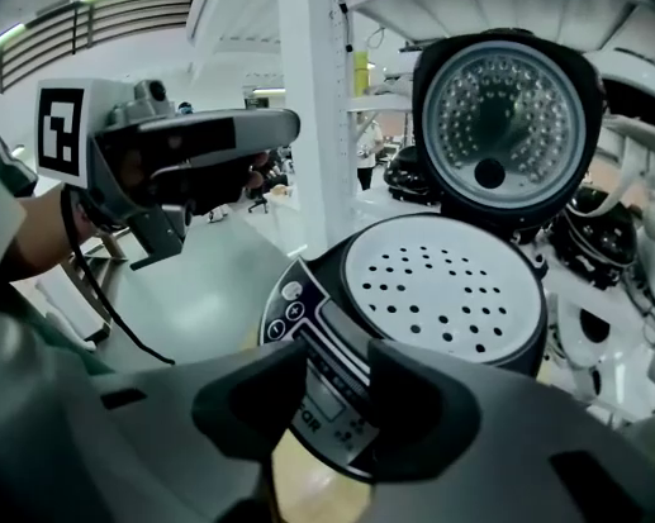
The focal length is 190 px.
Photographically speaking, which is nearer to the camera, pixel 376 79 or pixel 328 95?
pixel 376 79

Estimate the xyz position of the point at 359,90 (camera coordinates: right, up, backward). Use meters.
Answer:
(0.113, 0.648, -0.559)

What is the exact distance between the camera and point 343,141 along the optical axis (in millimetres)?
713

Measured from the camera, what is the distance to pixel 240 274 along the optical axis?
1636 millimetres

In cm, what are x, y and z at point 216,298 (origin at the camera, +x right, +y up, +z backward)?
(-88.4, -30.1, -141.2)

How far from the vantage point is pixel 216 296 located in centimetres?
142.4

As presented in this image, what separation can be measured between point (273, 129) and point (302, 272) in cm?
11.8

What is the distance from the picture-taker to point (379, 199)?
0.826 metres

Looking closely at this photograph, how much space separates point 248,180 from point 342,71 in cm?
76.5

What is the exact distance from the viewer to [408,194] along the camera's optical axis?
29.20 inches

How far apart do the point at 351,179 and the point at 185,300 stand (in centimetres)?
156.3

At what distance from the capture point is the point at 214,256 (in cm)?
186.3

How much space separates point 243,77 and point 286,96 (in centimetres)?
407.3

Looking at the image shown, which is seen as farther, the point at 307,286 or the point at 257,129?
the point at 307,286

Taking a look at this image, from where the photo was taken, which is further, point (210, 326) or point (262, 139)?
point (210, 326)

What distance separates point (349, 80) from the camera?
54.8cm

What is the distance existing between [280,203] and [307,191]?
32.07 inches

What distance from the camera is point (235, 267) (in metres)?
1.705

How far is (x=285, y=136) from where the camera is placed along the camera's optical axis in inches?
4.37

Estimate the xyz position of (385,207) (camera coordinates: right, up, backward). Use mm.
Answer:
(246, 229, -760)

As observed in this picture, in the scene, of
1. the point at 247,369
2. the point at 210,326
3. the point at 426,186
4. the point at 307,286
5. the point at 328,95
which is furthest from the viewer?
the point at 210,326

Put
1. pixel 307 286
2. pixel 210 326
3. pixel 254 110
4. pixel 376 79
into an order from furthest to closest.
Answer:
pixel 210 326, pixel 376 79, pixel 307 286, pixel 254 110

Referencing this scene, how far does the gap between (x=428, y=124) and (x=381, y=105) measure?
0.403 metres
